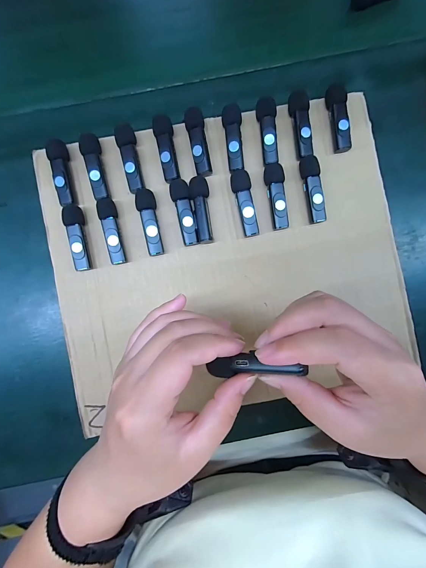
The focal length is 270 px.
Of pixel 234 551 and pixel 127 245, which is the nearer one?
pixel 234 551

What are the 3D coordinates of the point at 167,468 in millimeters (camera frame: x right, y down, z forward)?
(-26, 103, 154)

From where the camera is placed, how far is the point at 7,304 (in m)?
0.305

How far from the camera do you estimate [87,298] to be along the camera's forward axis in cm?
28.3

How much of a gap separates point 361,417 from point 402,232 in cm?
24.1

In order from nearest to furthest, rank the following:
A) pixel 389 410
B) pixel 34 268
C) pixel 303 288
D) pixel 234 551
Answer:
pixel 389 410 < pixel 234 551 < pixel 303 288 < pixel 34 268

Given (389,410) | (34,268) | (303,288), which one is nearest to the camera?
(389,410)

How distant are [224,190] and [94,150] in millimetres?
136

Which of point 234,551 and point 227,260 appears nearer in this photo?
point 234,551

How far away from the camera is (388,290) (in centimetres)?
28.3

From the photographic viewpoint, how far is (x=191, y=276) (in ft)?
0.940

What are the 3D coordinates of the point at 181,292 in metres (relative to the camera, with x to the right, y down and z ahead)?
(-0.033, 0.008, 0.287)

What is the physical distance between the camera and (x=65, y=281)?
0.281 meters

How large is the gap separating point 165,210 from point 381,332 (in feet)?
0.728

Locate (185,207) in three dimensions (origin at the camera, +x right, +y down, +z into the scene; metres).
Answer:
(-0.027, -0.076, 0.270)

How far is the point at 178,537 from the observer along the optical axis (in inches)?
7.84

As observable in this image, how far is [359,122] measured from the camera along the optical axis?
0.287 meters

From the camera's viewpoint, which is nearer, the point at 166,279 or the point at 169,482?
the point at 169,482

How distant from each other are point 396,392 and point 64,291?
0.287 metres

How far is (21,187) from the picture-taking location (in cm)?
30.6

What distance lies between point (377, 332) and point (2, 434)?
0.382 metres

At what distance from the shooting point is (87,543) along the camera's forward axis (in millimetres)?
193

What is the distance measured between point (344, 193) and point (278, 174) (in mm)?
73
